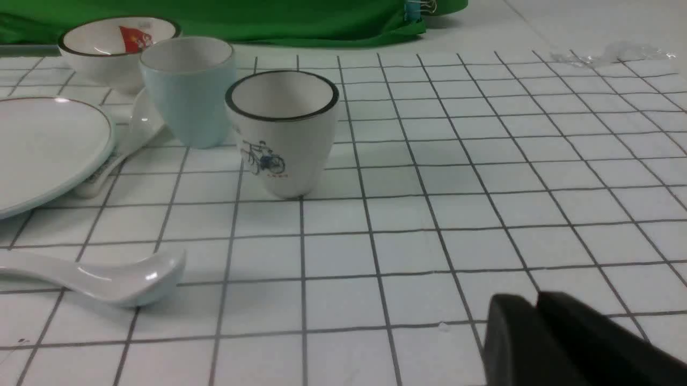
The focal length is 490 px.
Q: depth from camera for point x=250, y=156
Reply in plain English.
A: Close to 0.330 metres.
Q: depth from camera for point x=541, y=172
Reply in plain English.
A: Close to 0.395 metres.
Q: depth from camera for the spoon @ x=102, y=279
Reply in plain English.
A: Close to 0.289 metres.
